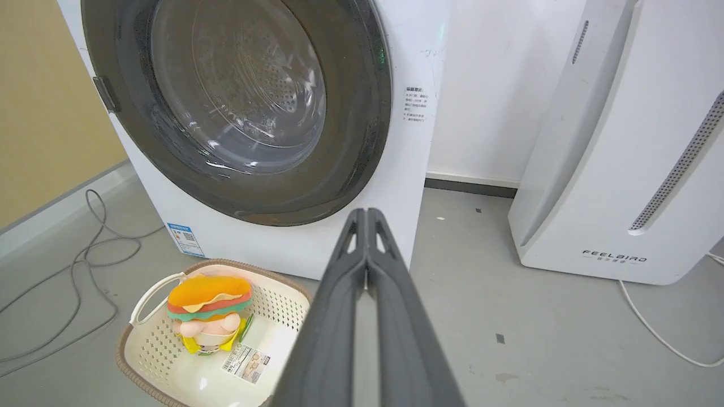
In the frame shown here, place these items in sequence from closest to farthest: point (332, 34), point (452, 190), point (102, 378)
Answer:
1. point (332, 34)
2. point (102, 378)
3. point (452, 190)

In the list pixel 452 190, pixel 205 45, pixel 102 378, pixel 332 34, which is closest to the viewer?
pixel 332 34

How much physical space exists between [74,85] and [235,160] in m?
0.829

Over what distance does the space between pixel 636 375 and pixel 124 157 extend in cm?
166.0

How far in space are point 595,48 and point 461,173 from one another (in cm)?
52.5

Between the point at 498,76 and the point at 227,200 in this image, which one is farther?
the point at 498,76

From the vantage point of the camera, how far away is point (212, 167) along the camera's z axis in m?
0.512

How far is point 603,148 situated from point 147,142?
32.39 inches

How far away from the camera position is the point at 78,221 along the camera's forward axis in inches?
35.83

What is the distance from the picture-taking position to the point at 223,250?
2.236 feet

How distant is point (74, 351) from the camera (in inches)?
22.00

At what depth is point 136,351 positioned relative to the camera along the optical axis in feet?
1.468

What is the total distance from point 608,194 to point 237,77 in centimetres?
72.7

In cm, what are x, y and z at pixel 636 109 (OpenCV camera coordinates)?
(45.5, -14.8, 44.0)

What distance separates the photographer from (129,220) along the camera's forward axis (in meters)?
0.908

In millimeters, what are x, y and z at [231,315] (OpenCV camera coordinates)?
(-241, 218, 518)

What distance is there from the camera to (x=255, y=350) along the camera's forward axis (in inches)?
21.90

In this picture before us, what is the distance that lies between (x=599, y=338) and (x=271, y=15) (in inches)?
34.06

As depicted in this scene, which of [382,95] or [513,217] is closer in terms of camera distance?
[382,95]

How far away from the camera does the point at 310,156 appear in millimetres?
446

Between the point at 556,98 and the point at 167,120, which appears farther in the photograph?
the point at 556,98

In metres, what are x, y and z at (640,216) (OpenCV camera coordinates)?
(0.576, 0.035, 0.550)

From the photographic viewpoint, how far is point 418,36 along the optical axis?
0.328 m
